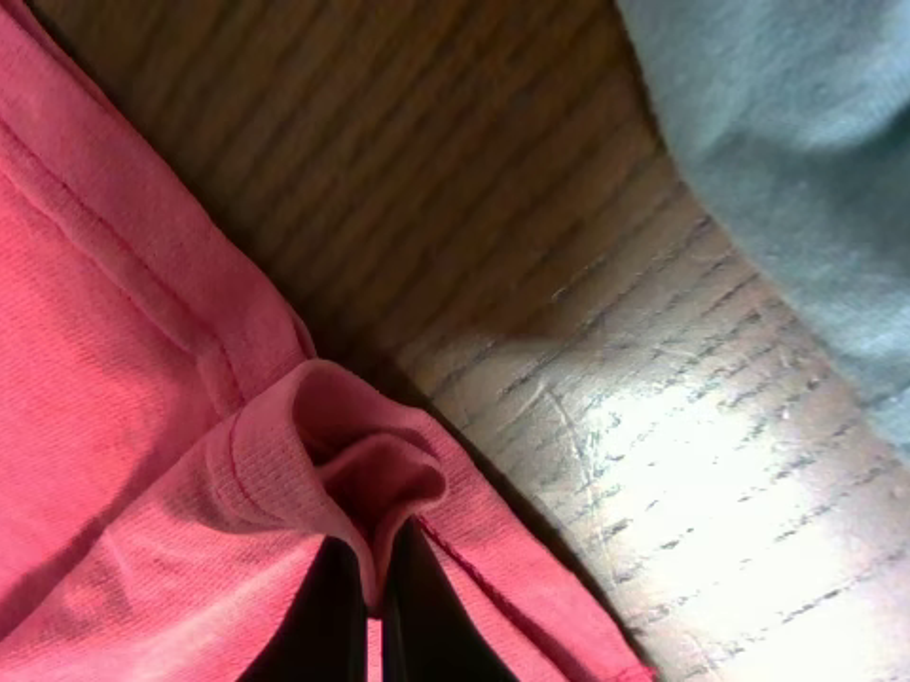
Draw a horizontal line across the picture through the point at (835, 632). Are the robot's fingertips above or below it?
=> above
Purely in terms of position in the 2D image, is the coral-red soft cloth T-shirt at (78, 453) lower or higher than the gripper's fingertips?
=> higher
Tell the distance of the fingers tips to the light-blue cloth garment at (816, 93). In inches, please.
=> 3.2 inches
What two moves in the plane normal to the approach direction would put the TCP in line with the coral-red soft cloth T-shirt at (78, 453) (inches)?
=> 2.0 inches left, then 0.4 inches up
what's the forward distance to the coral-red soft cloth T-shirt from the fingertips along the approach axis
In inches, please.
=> 0.6 inches
